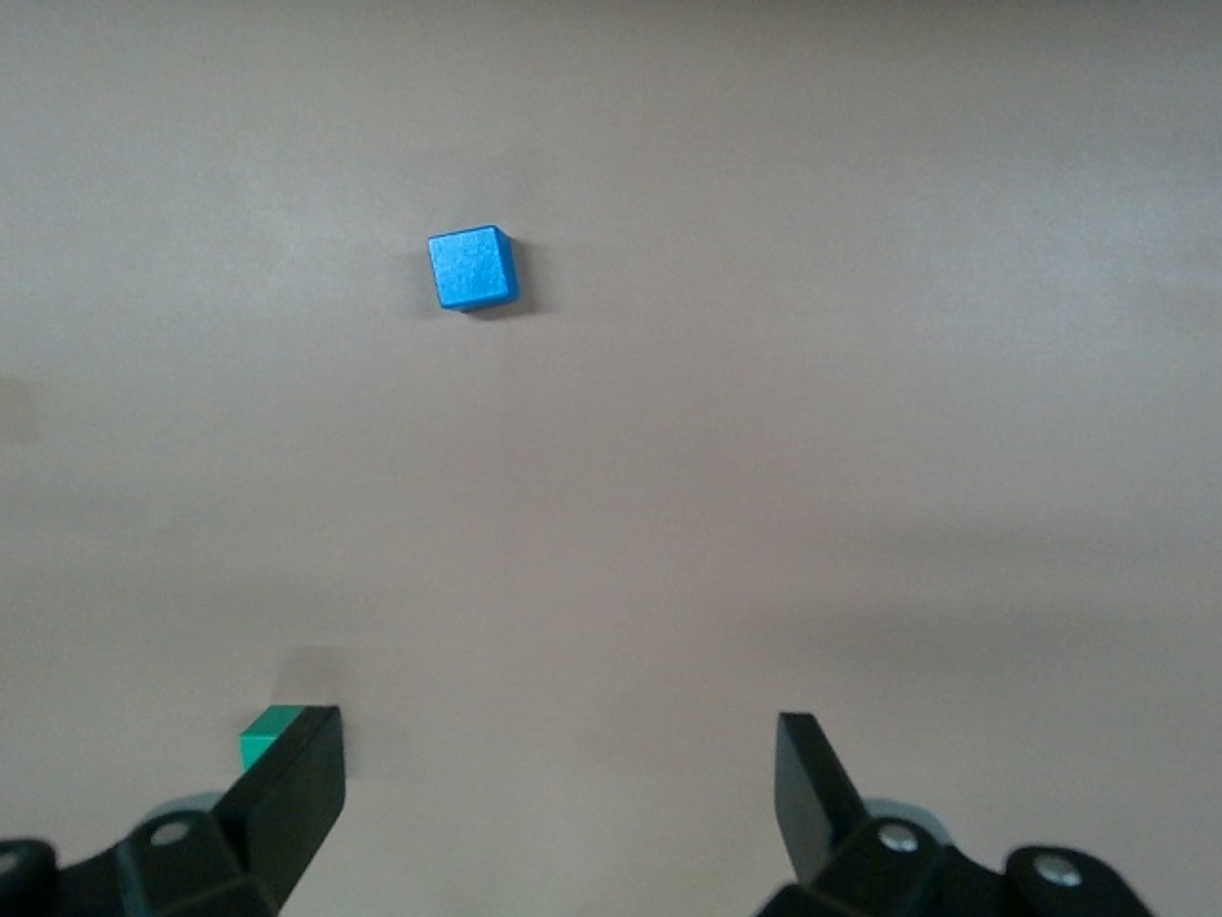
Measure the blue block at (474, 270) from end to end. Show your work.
Real size ≈ 5.4 cm
Edge pixels: (466, 229), (482, 308)
Size in pixels = sqrt((482 - 466)^2 + (308 - 229)^2) = 81 px
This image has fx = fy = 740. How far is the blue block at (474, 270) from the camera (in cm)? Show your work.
Depth = focal length * real size / size in pixels = 740 * 5.4 / 81 = 49.3 cm
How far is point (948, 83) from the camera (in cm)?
51.9
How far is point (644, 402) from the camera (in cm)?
56.3
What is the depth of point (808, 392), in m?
0.557
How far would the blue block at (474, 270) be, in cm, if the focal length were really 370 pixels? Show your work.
Depth = focal length * real size / size in pixels = 370 * 5.4 / 81 = 24.7 cm
